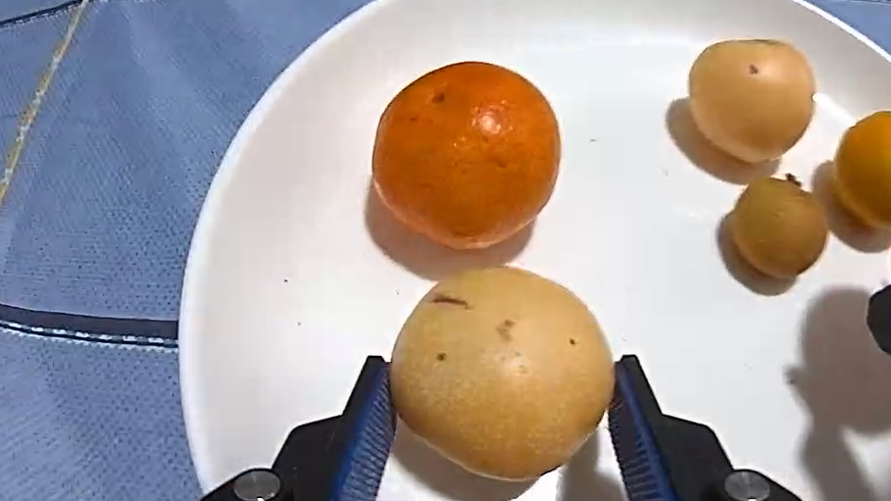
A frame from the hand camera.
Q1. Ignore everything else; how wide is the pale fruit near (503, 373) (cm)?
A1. About 4.1 cm

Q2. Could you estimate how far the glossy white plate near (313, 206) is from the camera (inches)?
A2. About 6.0 in

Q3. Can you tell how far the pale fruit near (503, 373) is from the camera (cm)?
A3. About 10.3 cm

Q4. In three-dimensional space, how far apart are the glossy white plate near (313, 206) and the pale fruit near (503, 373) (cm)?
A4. About 7.6 cm

